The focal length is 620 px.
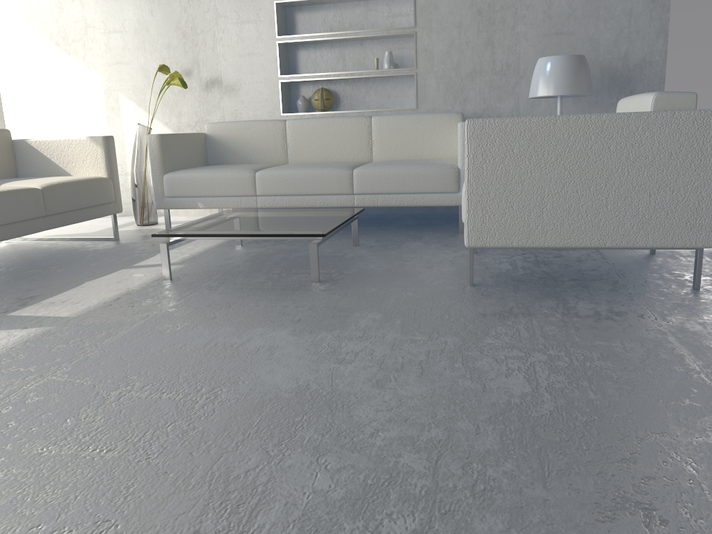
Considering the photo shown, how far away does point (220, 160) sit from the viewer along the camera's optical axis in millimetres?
4153

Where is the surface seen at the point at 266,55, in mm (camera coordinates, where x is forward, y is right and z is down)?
(4169, -604, -1431)

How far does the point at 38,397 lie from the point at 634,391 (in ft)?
4.38

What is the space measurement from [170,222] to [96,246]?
47cm

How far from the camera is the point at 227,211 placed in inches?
124

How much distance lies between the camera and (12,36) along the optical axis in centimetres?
452

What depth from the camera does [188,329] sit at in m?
1.87

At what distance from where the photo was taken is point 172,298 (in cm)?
224

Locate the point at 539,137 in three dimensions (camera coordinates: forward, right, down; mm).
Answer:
(2022, 601, -425)

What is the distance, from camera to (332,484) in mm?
1025

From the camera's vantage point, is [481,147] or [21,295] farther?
[21,295]

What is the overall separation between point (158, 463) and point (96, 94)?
404cm

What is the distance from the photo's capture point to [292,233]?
2375mm

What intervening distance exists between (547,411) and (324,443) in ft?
1.51

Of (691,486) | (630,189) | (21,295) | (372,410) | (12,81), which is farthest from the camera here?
(12,81)

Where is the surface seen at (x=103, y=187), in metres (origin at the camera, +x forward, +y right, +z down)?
(3.38, -1.39, -0.44)

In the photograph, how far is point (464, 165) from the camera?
3.25 metres

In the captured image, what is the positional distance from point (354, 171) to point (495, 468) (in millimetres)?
2489

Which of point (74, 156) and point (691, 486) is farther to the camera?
point (74, 156)

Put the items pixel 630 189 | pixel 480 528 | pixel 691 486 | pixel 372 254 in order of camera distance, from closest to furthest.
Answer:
pixel 480 528 < pixel 691 486 < pixel 630 189 < pixel 372 254

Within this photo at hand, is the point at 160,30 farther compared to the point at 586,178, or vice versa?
the point at 160,30

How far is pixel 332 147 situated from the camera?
13.0 ft

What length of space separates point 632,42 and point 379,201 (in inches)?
72.7
